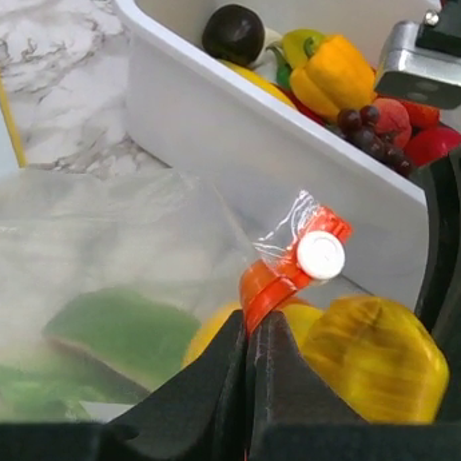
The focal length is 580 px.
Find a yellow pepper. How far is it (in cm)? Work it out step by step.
Location: (333, 79)
Edge pixels: (299, 99), (362, 56)
Size in the image = √((362 − 299)² + (99 − 56)²) = 76 px
Real size ≈ 7.6 cm
Distance = focal length × real size ÷ size in the image = 580 × 7.6 ÷ 76 = 58.0 cm
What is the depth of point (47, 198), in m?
0.440
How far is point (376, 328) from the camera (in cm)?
14.9
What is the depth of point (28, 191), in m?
0.436
